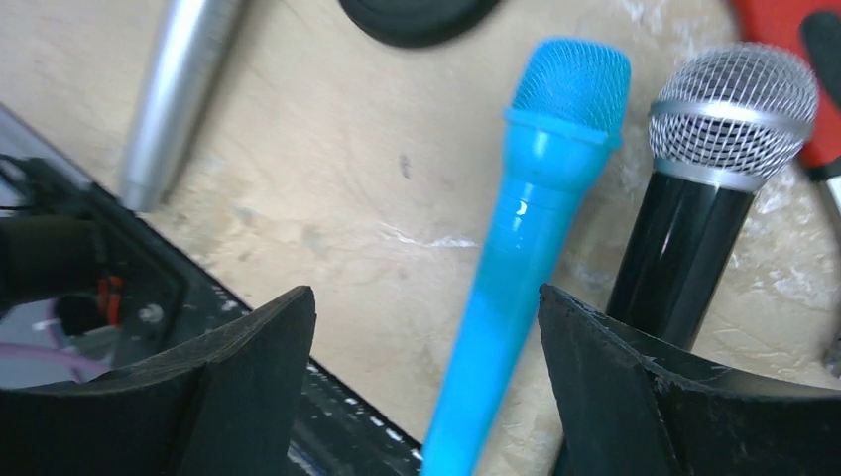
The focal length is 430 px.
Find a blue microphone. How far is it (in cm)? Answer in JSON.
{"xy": [564, 114], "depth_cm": 16.0}
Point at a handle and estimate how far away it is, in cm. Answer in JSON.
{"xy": [769, 19], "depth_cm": 15.8}
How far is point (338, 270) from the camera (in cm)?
26.5
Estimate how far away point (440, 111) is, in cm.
22.6
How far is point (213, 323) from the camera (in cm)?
30.8
